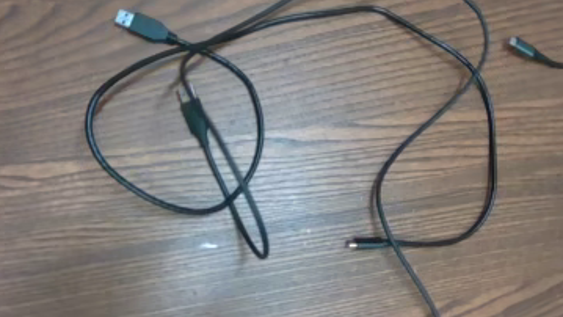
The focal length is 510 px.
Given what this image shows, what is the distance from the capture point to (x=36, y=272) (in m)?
0.365

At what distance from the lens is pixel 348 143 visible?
43.1 cm

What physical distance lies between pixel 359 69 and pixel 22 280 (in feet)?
1.016

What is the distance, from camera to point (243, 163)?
410 millimetres

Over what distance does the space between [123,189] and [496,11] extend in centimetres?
38.1

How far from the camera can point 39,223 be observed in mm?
371

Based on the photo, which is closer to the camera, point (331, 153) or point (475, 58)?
point (331, 153)

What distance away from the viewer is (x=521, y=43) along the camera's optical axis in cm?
47.8

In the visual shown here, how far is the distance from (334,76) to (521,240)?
8.85 inches

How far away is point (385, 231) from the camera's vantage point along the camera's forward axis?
41.9 cm

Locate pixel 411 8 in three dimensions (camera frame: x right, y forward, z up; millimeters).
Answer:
(121, 469, 138)

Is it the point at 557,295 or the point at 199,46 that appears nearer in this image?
the point at 199,46

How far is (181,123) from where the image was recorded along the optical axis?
1.330 feet

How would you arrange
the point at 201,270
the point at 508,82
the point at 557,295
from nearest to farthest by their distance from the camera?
the point at 201,270, the point at 557,295, the point at 508,82

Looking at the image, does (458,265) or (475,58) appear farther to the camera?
(475,58)

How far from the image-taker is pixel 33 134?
0.382 meters

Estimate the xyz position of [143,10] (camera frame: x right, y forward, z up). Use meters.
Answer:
(-0.109, 0.416, 0.118)

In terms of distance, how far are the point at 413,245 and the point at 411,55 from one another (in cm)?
17.1

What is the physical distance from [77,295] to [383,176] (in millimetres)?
254

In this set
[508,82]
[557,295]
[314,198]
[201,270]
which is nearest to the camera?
[201,270]

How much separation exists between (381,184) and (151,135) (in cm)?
19.2

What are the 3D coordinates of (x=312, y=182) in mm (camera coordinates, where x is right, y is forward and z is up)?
(26, 418, -20)

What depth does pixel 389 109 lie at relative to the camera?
445 millimetres
